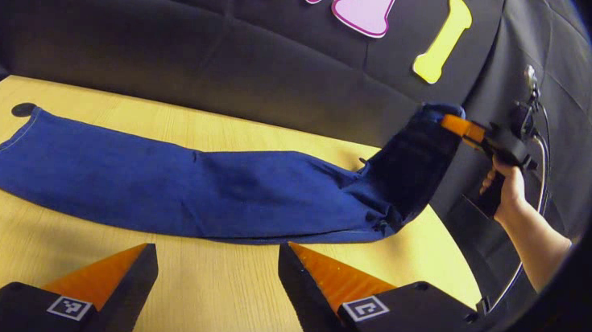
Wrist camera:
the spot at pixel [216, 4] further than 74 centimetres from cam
no
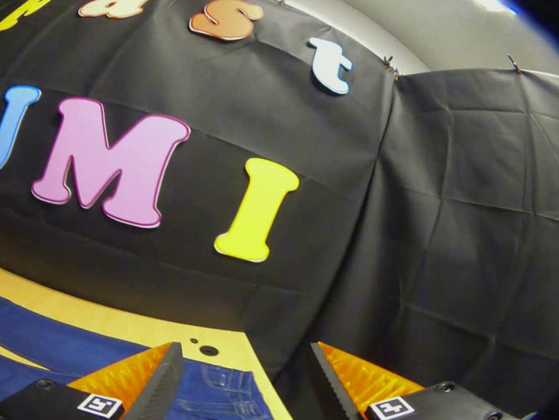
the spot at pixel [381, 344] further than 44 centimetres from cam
yes
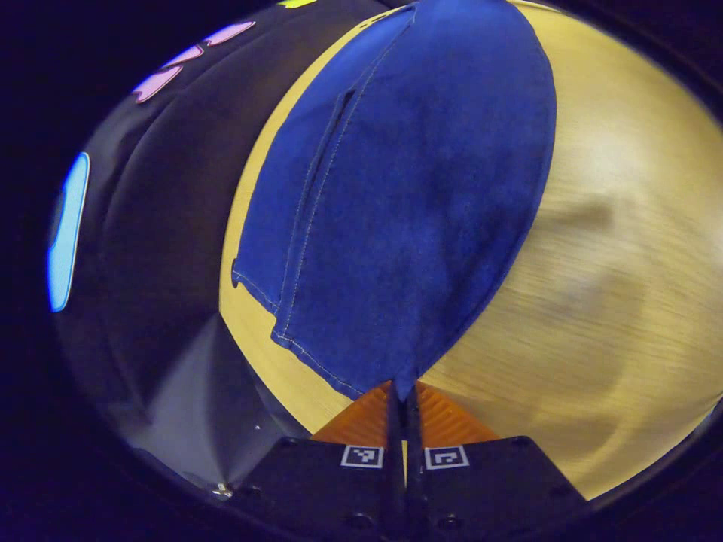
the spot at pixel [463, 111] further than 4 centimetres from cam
yes
